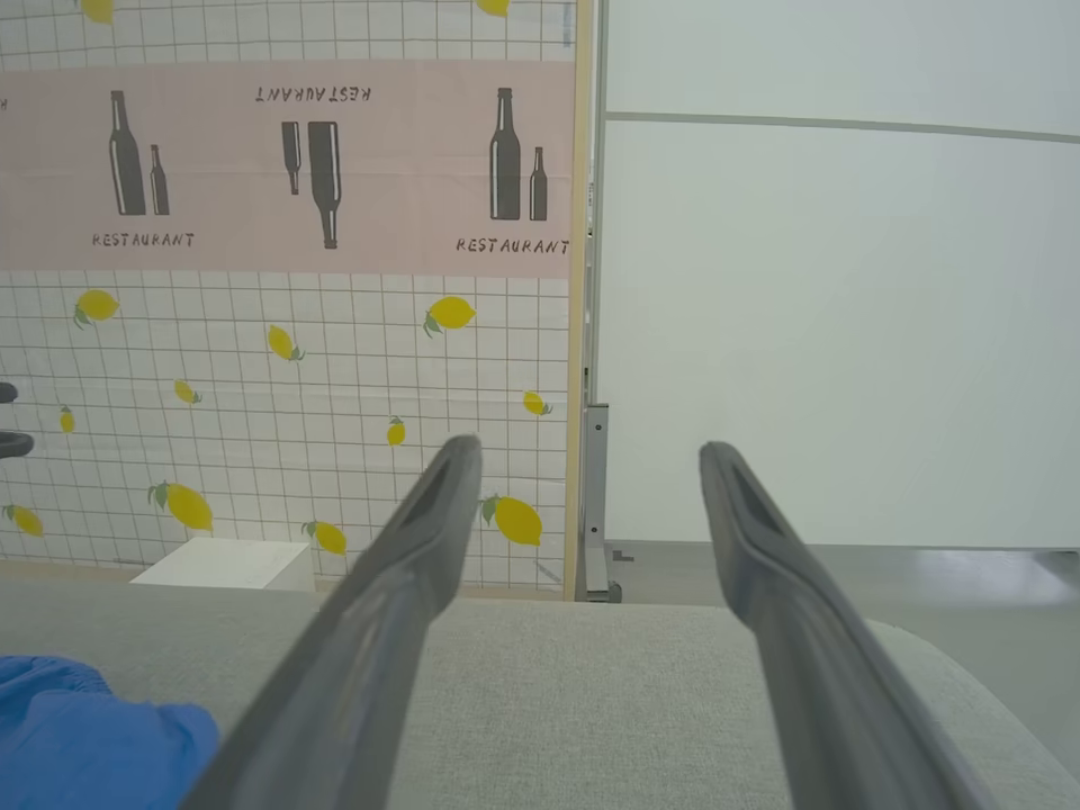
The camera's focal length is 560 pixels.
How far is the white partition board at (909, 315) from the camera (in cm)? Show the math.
Real span ~ 80.5 cm
Opposite edges: (904, 544), (914, 134)
Span in the image = sqrt((914 - 904)**2 + (544 - 134)**2) = 410 px
Distance from the camera = focal length * real span / span in the image = 560 * 80.5 / 410 = 110.0 cm
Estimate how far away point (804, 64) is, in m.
0.963
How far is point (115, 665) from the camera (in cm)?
36.4
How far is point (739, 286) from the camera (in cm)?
104.9
